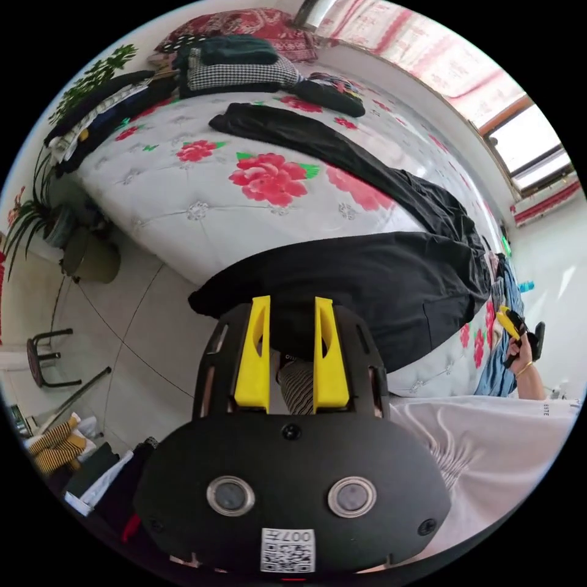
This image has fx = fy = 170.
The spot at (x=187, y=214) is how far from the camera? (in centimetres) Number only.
17.8
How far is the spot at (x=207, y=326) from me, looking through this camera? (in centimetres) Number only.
84.2
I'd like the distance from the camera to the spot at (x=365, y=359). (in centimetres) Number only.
7.6
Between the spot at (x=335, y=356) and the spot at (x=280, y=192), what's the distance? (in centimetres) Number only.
22.8
